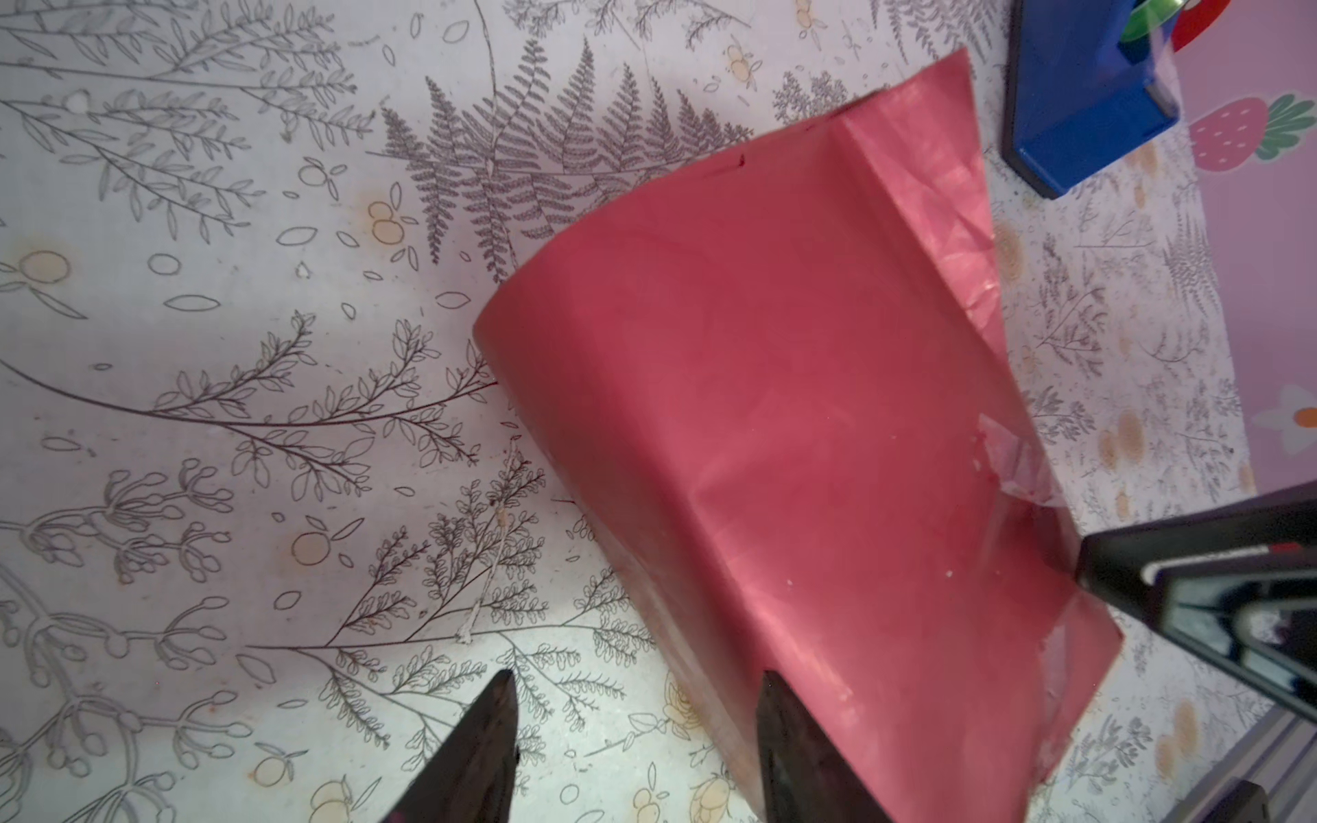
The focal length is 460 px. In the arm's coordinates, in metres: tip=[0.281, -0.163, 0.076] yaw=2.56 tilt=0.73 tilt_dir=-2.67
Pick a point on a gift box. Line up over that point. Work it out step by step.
Gift box: pixel (743, 347)
Spot straight below the gripper: (549, 622)
Gap right in the image ~ 0.023 m
Gap up in the image ~ 0.069 m
Image right, in the arm's axes = (cos(yaw), sin(yaw)) = (cos(2.56), sin(2.56)) = (-0.836, 0.549)
Image up, in the arm's axes = (-sin(yaw), cos(yaw)) = (-0.549, -0.836)
Move = gap right * image right + gap up * image up = 0.023 * (-0.836, 0.549) + 0.069 * (-0.549, -0.836) = (-0.057, -0.045) m
New position = tip + move = (0.281, -0.163) + (-0.057, -0.045) = (0.224, -0.208) m
Length of the move = sqrt((-0.057)**2 + (-0.045)**2) = 0.073 m
Lined up to begin with (within 0.02 m)? 0.073 >= 0.02, so no
